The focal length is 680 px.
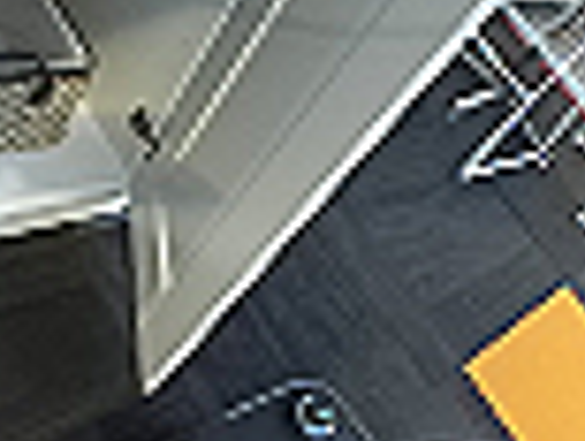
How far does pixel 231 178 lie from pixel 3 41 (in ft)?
1.68

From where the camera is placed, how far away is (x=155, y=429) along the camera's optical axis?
1.10 m

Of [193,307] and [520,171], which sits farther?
[520,171]

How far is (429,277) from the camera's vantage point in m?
1.62

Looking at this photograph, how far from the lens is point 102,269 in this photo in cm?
122.7

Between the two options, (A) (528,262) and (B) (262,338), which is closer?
(B) (262,338)

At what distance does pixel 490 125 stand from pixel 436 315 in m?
0.96

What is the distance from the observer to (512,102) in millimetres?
2439

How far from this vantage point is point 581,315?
6.113 ft

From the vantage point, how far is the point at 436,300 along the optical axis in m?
1.59

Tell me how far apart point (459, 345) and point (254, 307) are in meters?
0.51

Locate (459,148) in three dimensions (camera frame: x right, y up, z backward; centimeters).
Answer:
(51.8, 22.4, -206.3)

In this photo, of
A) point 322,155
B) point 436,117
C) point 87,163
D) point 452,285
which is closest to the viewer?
point 322,155

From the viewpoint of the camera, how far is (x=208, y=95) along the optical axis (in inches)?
41.28

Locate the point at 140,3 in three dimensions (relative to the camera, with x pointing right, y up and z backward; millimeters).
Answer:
(-235, 344, -1139)

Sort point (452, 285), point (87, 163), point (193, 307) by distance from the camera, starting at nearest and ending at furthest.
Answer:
point (193, 307), point (87, 163), point (452, 285)

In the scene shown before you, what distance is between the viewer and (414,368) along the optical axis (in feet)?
4.68

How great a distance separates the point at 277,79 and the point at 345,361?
680 millimetres

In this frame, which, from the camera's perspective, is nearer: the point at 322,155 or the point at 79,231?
the point at 322,155

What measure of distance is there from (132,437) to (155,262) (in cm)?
26.5

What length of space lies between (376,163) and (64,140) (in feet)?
2.68

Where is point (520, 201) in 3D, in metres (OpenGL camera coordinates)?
(0.715, 0.060, -2.061)

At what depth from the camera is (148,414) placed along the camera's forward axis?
43.72 inches
